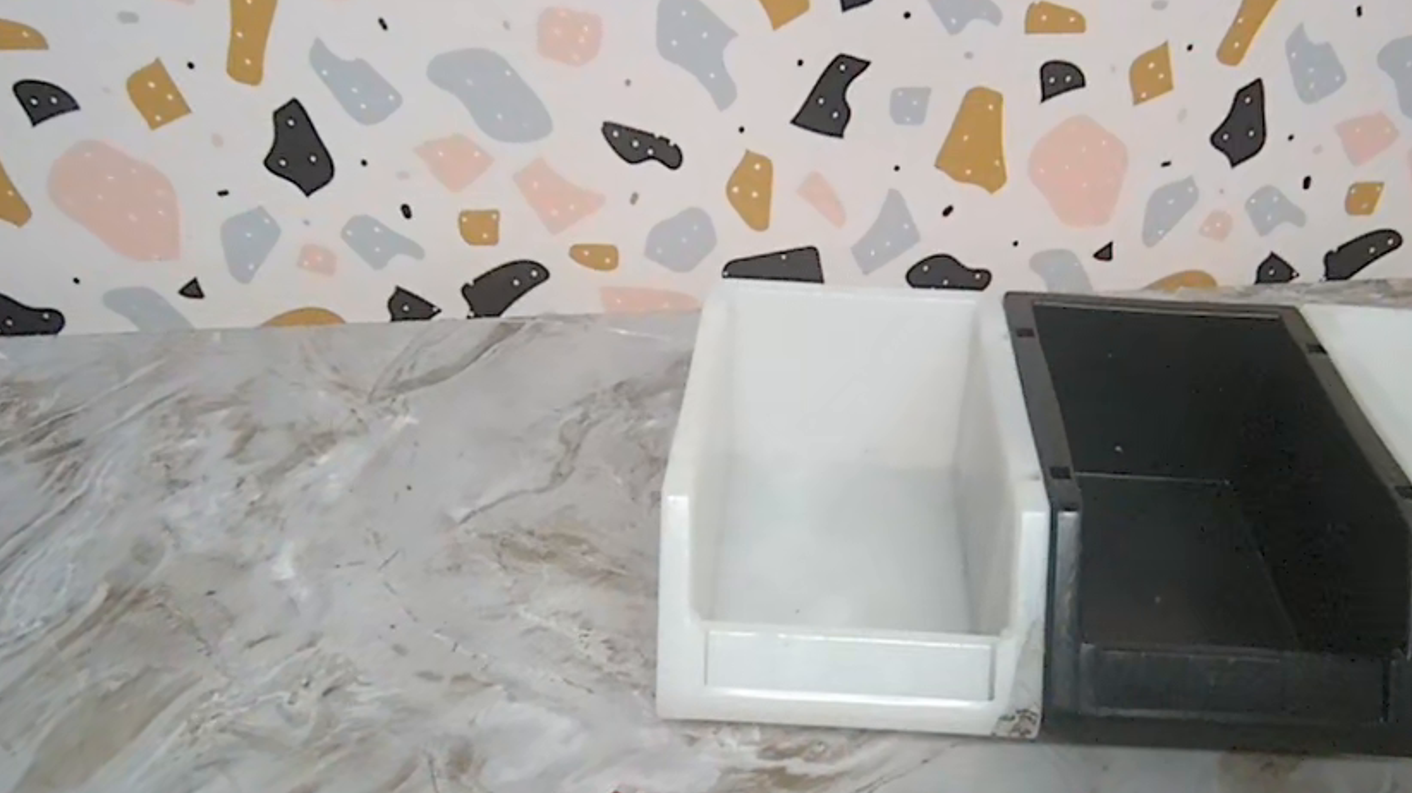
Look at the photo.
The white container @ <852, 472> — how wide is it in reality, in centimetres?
Maybe 12.1 centimetres.
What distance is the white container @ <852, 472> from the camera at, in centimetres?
50.5 centimetres.
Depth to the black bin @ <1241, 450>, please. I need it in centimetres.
Looks like 49.3 centimetres.
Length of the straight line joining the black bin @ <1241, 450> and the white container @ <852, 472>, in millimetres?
166 millimetres or so.
